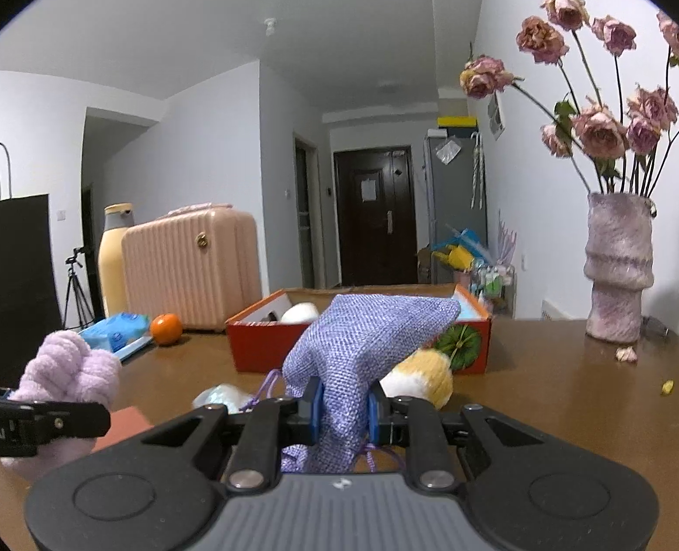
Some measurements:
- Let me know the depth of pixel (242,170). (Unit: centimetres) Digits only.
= 284.6
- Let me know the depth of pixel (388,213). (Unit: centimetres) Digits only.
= 478.9
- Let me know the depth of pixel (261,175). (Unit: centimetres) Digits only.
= 282.8
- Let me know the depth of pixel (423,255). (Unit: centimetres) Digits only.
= 445.7
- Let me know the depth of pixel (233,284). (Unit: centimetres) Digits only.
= 58.7
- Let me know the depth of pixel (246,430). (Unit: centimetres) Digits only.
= 7.3
